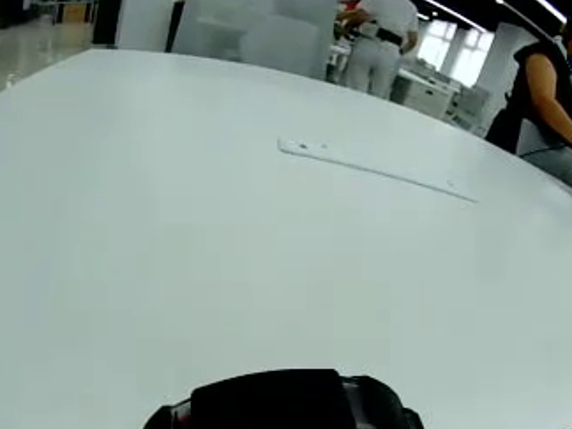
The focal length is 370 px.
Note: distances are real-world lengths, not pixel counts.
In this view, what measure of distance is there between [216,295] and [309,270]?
2.87 inches

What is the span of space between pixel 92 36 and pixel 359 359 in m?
5.201

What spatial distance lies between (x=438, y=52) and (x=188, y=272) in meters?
6.748

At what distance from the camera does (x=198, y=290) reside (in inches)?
8.30

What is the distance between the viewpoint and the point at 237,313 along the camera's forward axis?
0.204 metres

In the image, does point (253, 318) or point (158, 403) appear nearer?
point (158, 403)

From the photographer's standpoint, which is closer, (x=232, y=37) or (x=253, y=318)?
(x=253, y=318)

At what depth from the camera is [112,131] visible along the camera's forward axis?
14.95 inches

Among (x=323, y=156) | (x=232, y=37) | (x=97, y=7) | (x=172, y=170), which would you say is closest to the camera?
(x=172, y=170)

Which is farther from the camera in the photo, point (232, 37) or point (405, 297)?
point (232, 37)

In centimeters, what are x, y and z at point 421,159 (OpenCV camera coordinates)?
(22.5, -9.9, 59.9)

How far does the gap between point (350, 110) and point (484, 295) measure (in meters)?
0.556

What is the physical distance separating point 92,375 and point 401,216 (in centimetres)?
32.3

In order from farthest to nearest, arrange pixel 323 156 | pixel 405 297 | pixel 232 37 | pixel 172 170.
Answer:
pixel 232 37
pixel 323 156
pixel 172 170
pixel 405 297

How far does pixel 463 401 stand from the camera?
0.607 ft

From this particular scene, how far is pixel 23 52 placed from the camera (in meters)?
3.452

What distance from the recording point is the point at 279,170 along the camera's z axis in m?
0.389

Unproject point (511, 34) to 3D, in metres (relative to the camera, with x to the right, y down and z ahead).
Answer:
(3.525, -3.139, 4.767)

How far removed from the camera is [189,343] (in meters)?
0.177

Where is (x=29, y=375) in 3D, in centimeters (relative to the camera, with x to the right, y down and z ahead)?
(-12.2, 6.8, 13.2)

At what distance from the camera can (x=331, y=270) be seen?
0.859ft

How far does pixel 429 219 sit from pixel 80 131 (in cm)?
39.9

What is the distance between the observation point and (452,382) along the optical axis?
19.7 cm
